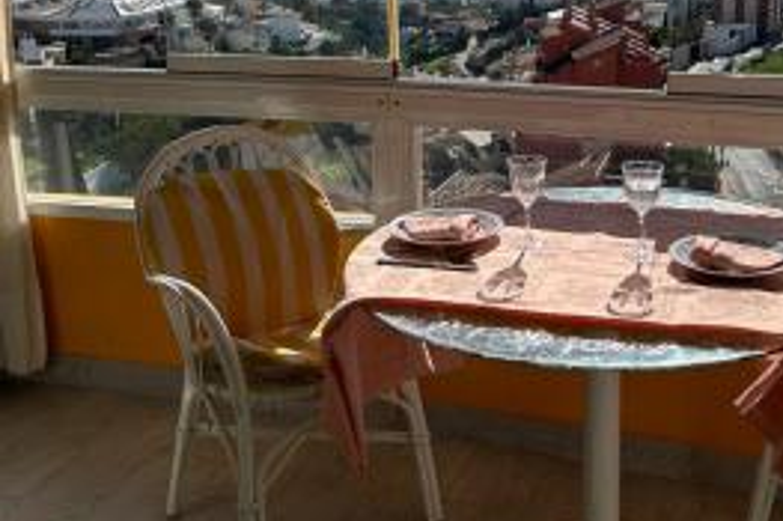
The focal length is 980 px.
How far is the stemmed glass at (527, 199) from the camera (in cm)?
195.5
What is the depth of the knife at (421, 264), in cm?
189.3
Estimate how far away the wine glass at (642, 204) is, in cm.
186.5
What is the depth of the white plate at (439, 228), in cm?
202.9
